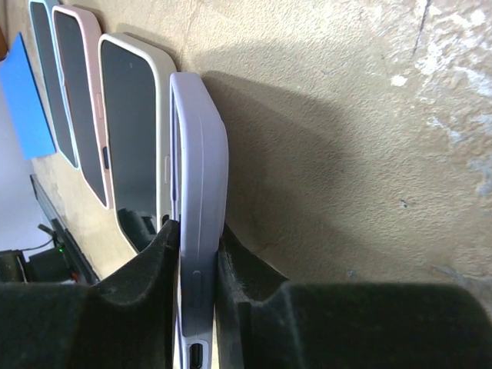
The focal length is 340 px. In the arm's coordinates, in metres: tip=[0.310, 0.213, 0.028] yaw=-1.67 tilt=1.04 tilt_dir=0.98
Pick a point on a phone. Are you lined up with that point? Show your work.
Phone: at (199, 136)
Going straight down, the gripper lands at: (227, 212)
Offset right in the picture ≈ 0.036 m (as if seen from straight overhead; perspective puts the point's pixel left of the landing spot)
Offset up in the picture ≈ 0.055 m
Picture right, in the arm's axes = (cos(yaw), sin(yaw)) = (cos(-1.67), sin(-1.67)) = (-0.099, -0.995)
Picture up, in the arm's axes = (-sin(yaw), cos(yaw)) = (0.995, -0.099)
Move = offset right × picture right + offset up × picture up = 0.036 × (-0.099, -0.995) + 0.055 × (0.995, -0.099) = (0.051, -0.041) m
Goal = tip + move = (0.310, 0.213) + (0.051, -0.041) = (0.361, 0.172) m
Distance to move = √(0.051² + (-0.041)²) = 0.065 m
Lined up (within 0.02 m)? 0.065 ≥ 0.02, so no
